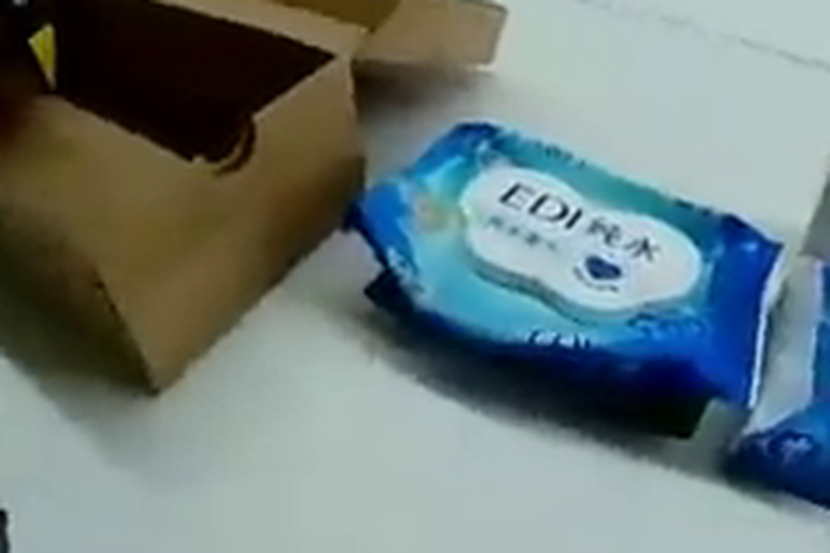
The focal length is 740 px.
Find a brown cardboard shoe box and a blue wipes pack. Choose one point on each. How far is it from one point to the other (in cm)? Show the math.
Brown cardboard shoe box: pixel (47, 180), depth ≈ 41.5 cm
Blue wipes pack: pixel (530, 257), depth ≈ 29.6 cm
Offset across the image ≈ 27.7 cm
Depth offset = 41.5 - 29.6 = 11.9 cm
Straight-line distance = √(offset across the image² + depth offset²) = √(27.7² + 11.9²) = 30.1 cm
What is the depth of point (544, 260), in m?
0.295
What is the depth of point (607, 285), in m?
0.285
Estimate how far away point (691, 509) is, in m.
0.247
